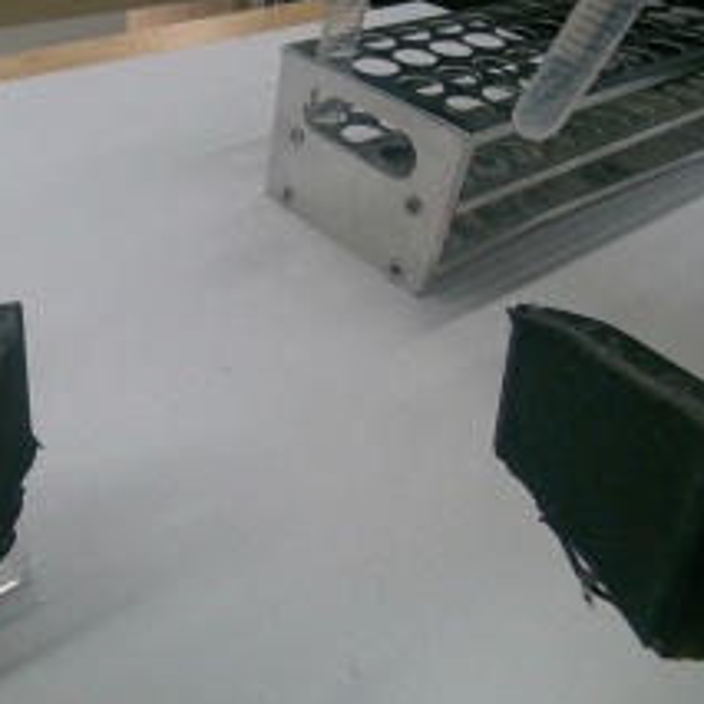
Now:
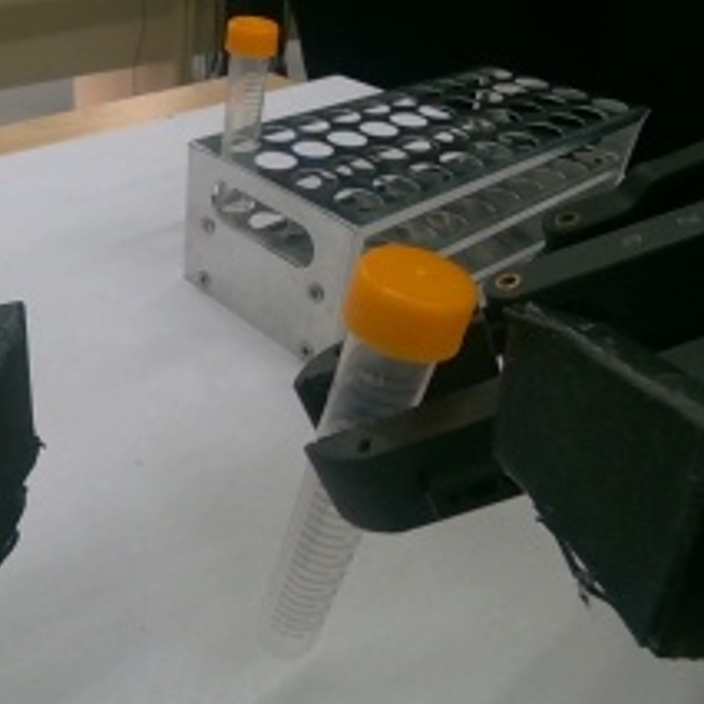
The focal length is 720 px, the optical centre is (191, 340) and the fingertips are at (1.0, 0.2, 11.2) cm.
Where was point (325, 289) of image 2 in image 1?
[424, 202]
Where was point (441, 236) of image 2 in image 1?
[545, 156]
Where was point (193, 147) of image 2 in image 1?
[287, 51]
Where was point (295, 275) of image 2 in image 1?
[391, 188]
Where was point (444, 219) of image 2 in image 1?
[551, 138]
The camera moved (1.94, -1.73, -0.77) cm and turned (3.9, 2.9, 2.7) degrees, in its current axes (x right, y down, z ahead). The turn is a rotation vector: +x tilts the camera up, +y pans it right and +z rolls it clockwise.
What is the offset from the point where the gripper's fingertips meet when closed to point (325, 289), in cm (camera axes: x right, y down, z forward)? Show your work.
Match in image 1: (424, 202)
Lens distortion: small
Without the rotation = (424, 202) rotated by (-3.9, -2.9, -2.7) degrees = (377, 244)
Parallax in x = 377 − 325 = 52 px
Pixels from centre = 377 − 191 = 186 px
Depth = (focal length × move right − pixels from centre × move ahead) ÷ parallax = (720 × 1.94 − 186 × (-0.77)) ÷ 52 = (1396.8 − (-143.22)) ÷ 52 = 1540.02 ÷ 52 = 29.6 cm
Right of the camera = (x − centre x) × depth ÷ focal length = (325 − 191) × 29.6 ÷ 720 = 5.5 cm
Down from the camera = (y − centre y) × depth ÷ focal length = (289 − 340) × 29.6 ÷ 720 = -2.1 cm
From the fingertips = (right, down, depth) − fingertips = (5.5, -2.1, 29.6) − (1.0, 0.2, 11.2) = (4.5, -2.3, 18.4) cm
Between the fingers? no
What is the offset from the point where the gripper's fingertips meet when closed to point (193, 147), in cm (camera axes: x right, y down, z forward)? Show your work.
Match in image 1: (287, 51)
Lens distortion: small
Without the rotation = (287, 51) rotated by (-3.9, -2.9, -2.7) degrees = (236, 105)
Parallax in x = 236 − 193 = 43 px
Pixels from centre = 236 − 191 = 45 px
Depth = (focal length × move right − pixels from centre × move ahead) ÷ parallax = (720 × 1.94 − 45 × (-0.77)) ÷ 43 = (1396.8 − (-34.65)) ÷ 43 = 1431.45 ÷ 43 = 33.3 cm
Right of the camera = (x − centre x) × depth ÷ focal length = (193 − 191) × 33.3 ÷ 720 = 0.1 cm
Down from the camera = (y − centre y) × depth ÷ focal length = (147 − 340) × 33.3 ÷ 720 = -8.9 cm
From the fingertips = (right, down, depth) − fingertips = (0.1, -8.9, 33.3) − (1.0, 0.2, 11.2) = (-0.9, -9.1, 22.1) cm
Between the fingers? no
